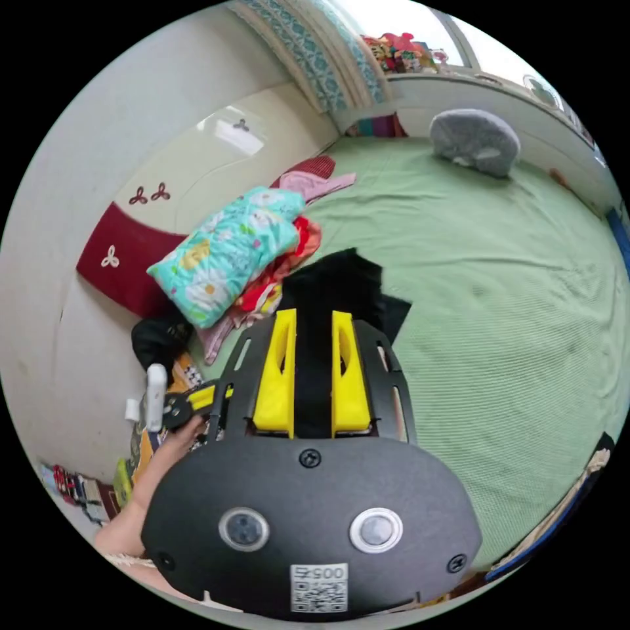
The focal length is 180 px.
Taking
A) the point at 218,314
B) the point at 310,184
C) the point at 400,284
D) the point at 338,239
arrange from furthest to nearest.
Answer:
the point at 310,184 > the point at 338,239 > the point at 218,314 > the point at 400,284

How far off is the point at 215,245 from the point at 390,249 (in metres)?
0.484

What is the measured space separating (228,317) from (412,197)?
2.387 ft

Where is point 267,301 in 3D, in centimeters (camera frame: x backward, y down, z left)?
(-52.8, -4.8, 14.4)

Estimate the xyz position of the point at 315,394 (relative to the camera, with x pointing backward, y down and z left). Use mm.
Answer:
(-341, 149, 2)

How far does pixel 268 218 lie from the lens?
0.489m

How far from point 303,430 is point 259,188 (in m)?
0.793

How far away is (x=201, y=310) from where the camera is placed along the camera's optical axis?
0.429 metres

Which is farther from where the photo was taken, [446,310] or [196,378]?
[196,378]

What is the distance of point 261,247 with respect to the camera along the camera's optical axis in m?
0.479

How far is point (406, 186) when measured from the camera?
0.530m

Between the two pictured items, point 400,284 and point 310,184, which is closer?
point 400,284

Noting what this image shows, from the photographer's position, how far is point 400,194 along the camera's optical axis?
20.48 inches

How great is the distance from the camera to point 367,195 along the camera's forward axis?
0.583 m

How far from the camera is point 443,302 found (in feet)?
1.091

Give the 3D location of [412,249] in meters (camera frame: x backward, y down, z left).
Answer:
(-0.417, -0.175, -0.248)

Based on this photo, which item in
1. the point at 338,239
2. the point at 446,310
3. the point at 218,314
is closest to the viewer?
the point at 446,310

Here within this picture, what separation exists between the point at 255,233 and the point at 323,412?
0.479 metres

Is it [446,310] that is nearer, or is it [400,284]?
[446,310]

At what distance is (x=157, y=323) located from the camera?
544 millimetres

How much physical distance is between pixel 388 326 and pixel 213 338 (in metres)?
0.507

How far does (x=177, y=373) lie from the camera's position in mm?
582

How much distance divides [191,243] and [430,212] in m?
0.755
